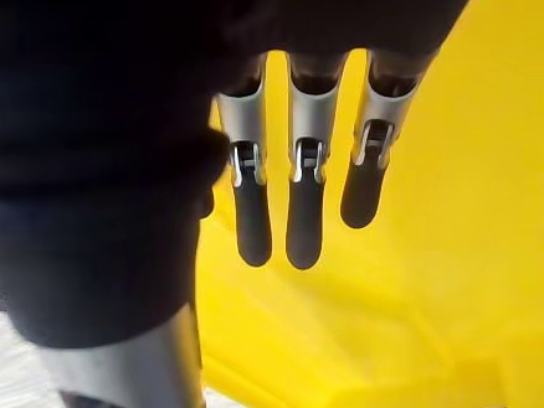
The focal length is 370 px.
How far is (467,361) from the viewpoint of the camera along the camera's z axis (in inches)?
8.64

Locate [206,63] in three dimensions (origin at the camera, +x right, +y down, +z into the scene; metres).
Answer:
(-0.008, -0.018, 0.051)

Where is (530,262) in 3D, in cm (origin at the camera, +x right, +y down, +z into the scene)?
(13.2, 3.0, 18.8)

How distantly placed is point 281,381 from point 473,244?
148 millimetres

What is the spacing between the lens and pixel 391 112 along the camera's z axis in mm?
105

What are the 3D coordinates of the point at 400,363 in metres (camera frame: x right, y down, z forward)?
(0.083, 0.103, 0.232)

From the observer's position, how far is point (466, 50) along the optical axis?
159 millimetres

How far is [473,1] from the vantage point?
15.2 centimetres

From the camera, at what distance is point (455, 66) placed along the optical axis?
0.530 ft

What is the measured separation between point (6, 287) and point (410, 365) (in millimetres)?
237

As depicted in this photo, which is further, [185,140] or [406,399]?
[406,399]

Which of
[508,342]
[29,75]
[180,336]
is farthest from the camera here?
[508,342]

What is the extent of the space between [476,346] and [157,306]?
222 millimetres

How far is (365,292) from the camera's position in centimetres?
21.7

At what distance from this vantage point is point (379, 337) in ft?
0.749

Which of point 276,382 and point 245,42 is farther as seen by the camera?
point 276,382

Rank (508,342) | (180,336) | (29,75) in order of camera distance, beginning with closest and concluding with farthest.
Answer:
1. (29,75)
2. (180,336)
3. (508,342)

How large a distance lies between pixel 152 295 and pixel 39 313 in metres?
0.016

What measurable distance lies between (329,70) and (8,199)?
0.240 ft

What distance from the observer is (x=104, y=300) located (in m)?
0.054

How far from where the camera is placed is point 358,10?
0.063 meters

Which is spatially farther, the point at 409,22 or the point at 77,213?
the point at 409,22

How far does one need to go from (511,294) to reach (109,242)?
0.708 feet
